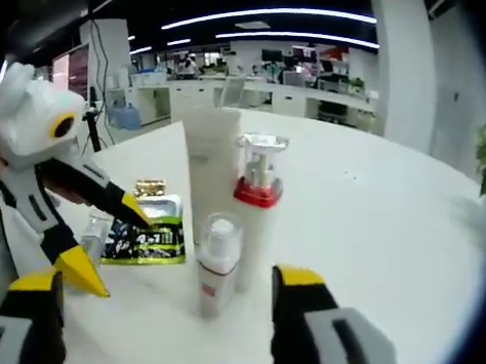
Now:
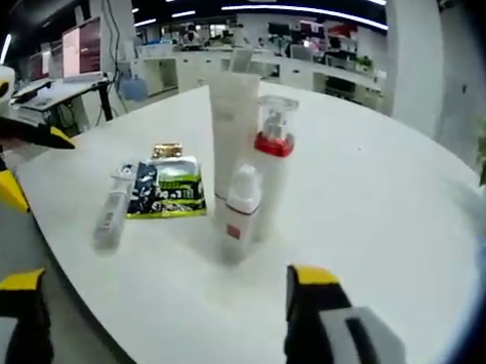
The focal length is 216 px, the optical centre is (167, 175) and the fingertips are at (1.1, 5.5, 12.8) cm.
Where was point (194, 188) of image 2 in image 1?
[174, 231]
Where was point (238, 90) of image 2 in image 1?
[216, 130]
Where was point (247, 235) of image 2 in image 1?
[224, 292]
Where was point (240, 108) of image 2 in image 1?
[218, 151]
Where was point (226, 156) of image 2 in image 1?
[202, 205]
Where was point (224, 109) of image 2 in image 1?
[200, 151]
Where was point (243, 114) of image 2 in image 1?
[221, 158]
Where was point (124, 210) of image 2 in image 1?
[98, 255]
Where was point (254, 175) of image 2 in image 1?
[231, 233]
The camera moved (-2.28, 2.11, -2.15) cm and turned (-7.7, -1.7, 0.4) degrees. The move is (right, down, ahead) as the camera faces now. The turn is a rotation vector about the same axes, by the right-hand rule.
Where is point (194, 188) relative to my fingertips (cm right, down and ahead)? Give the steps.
Same point in image 1: (174, 231)
Lens distortion: small
With the camera's turn undone = (174, 231) rotated by (7.7, 1.7, -0.4) degrees = (180, 201)
Parallax in x = 180 - 194 = -14 px
Pixels from centre = 180 - 167 = 13 px
Depth = (focal length * move right - pixels from centre * move ahead) / parallax = (216 * (-2.28) - 13 * (-2.15)) / (-14) = (-492.48 - (-27.95)) / (-14) = -464.53 / (-14) = 33.2 cm
Right of the camera = (x - centre x) * depth / focal length = (194 - 167) * 33.2 / 216 = 4.2 cm
Down from the camera = (y - centre y) * depth / focal length = (188 - 175) * 33.2 / 216 = 2.0 cm
Offset = (right, down, depth) - fingertips = (4.2, 2.0, 33.2) - (1.1, 5.5, 12.8) = (3.1, -3.5, 20.4) cm
Would the fingertips close on that exact spot? no
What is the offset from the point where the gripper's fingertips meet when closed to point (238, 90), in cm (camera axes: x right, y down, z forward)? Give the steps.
Same point in image 1: (216, 130)
Lens distortion: too large to triangulate
Depth by eye ≈ 18.9 cm
Right of the camera ≈ 6.9 cm
Down from the camera ≈ -8.2 cm
Offset = (right, down, depth) - fingertips = (6.9, -8.2, 18.9) - (1.1, 5.5, 12.8) = (5.8, -13.7, 6.1) cm
Would the fingertips close on that exact spot? no
